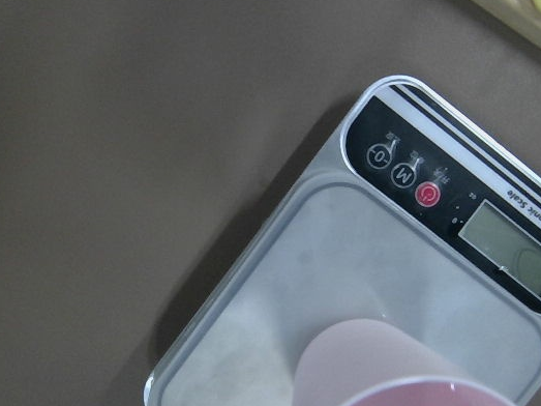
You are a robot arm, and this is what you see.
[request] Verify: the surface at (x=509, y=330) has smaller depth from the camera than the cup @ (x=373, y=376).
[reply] no
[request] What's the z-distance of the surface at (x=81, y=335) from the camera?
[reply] Approximately 24.7cm.
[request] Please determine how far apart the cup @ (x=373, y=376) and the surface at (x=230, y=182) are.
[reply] Approximately 12.0cm.
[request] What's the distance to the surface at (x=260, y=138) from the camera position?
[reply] It's 24.1cm away.
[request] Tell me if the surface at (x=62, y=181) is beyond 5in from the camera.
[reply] yes
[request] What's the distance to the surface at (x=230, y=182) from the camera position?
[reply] I'd estimate 24.3cm.
